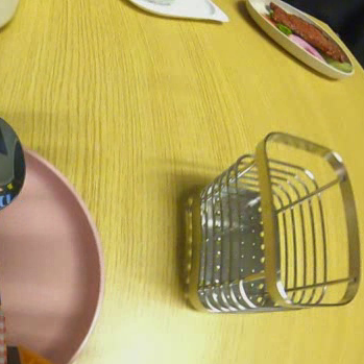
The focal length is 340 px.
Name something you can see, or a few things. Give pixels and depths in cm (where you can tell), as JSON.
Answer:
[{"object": "pink plate", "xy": [51, 271], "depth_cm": 20.2}, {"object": "wire cutlery holder", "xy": [274, 223]}]

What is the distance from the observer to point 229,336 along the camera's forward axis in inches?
9.62

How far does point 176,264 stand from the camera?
24.9 centimetres

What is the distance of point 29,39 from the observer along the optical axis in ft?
0.98

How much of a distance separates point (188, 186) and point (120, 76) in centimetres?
13.1

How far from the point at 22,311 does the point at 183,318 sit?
0.12m

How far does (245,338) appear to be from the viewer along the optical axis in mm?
249

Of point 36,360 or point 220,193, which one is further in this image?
point 220,193

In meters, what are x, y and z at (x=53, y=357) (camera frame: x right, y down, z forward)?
(-0.066, 0.121, 0.170)

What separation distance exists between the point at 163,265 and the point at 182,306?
3.7 cm

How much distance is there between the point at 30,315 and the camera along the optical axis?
0.608 feet

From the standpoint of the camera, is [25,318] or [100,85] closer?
[25,318]

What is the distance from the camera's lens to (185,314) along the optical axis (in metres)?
0.24

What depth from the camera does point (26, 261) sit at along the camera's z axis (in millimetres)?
200

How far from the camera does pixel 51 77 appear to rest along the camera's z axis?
282 mm

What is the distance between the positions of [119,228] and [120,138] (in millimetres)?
85

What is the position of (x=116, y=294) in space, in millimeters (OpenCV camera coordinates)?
(-41, 88, 223)

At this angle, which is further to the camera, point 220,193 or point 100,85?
point 100,85
